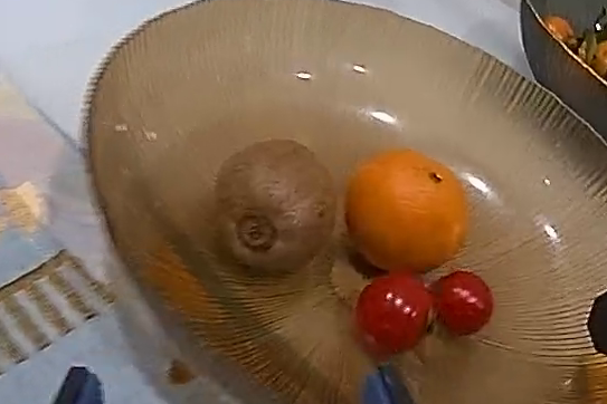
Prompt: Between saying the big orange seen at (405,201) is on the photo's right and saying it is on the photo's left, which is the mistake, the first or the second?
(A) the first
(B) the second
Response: B

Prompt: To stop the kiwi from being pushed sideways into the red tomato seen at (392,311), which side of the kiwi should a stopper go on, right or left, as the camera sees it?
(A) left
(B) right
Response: B

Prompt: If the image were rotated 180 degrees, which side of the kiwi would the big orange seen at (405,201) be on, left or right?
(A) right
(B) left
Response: B

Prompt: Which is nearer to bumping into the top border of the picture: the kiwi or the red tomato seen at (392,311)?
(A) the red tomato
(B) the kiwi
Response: B

